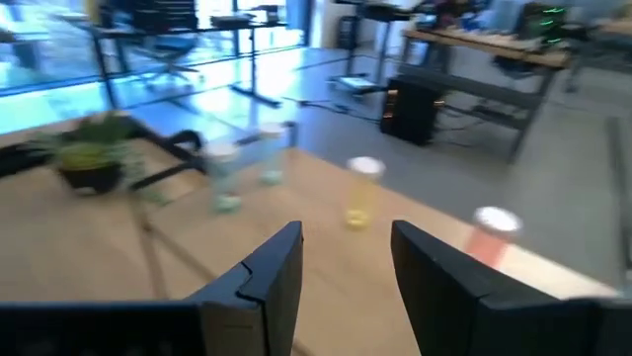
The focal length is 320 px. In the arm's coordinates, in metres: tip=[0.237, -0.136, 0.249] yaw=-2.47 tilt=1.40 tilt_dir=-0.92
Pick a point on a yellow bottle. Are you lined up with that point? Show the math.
Yellow bottle: at (365, 167)
Where the gripper would land if it went straight down: below the image
Gap right in the image: about 0.028 m
Gap up in the image: about 0.145 m
Image right, in the arm's axes = (cos(yaw), sin(yaw)) = (cos(-2.47), sin(-2.47)) = (-0.783, -0.622)
Image up, in the arm's axes = (-sin(yaw), cos(yaw)) = (0.622, -0.783)
Move = gap right * image right + gap up * image up = 0.028 * (-0.783, -0.622) + 0.145 * (0.622, -0.783) = (0.068, -0.131) m
New position = tip + move = (0.237, -0.136) + (0.068, -0.131) = (0.305, -0.267) m
Length of the move = sqrt(0.068^2 + (-0.131)^2) = 0.148 m
Lined up (within 0.02 m)? 0.148 >= 0.02, so no
